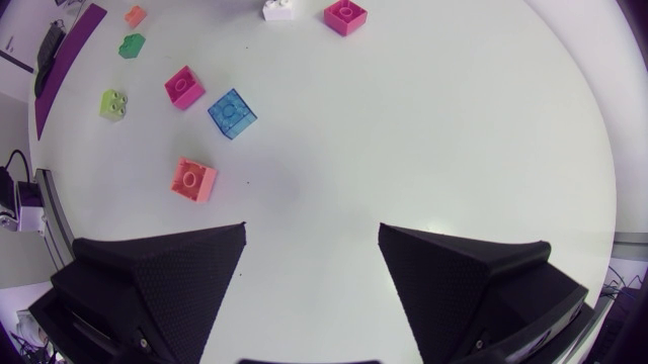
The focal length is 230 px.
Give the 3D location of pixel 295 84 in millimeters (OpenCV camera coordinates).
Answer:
(-19, -79, 202)

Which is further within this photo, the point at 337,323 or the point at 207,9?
the point at 207,9

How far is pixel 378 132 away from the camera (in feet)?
0.637

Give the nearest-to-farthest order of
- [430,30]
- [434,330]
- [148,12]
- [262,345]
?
[434,330] < [262,345] < [430,30] < [148,12]

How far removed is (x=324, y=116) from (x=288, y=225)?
0.323 ft

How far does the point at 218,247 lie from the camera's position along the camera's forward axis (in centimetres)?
8.5

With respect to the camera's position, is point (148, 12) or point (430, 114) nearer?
point (430, 114)

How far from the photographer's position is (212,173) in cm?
18.4

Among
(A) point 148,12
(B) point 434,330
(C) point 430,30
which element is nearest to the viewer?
(B) point 434,330

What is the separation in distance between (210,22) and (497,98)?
0.353m

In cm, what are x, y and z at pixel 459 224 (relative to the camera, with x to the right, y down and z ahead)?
(13.5, 5.1, 18.2)

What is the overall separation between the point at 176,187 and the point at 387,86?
0.211 m

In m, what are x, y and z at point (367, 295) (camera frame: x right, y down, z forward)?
(0.045, 0.111, 0.178)

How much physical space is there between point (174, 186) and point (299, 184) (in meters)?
0.110

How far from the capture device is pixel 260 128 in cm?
19.8

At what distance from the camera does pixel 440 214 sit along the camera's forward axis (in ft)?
0.603

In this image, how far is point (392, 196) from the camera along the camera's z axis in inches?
7.39

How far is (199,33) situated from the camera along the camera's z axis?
0.216m

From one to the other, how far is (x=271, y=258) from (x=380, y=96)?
0.567 ft

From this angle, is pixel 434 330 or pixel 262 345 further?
pixel 262 345

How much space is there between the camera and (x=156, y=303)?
0.045 meters

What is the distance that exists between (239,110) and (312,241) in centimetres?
12.5

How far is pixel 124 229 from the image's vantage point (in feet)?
0.631
